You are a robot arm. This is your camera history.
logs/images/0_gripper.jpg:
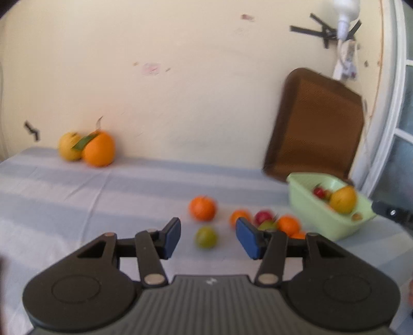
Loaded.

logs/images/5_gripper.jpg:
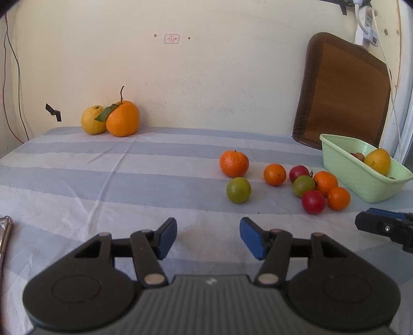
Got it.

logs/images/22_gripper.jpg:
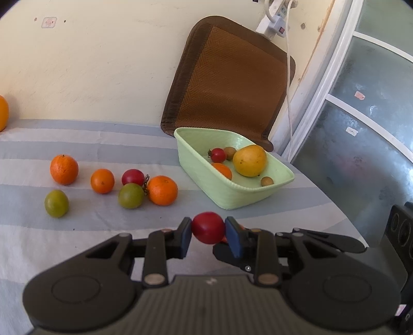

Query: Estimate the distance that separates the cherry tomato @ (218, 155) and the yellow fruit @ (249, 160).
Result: 61 mm
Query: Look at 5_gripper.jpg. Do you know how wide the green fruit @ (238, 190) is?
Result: 28 mm
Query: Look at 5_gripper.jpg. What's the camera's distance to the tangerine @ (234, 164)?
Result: 243 mm
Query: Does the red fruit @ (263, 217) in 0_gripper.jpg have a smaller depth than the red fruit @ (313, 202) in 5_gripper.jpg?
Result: nope
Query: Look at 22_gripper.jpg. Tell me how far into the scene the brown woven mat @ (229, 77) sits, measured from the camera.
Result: 442 mm
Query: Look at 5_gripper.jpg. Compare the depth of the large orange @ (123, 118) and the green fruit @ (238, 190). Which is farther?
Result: the large orange
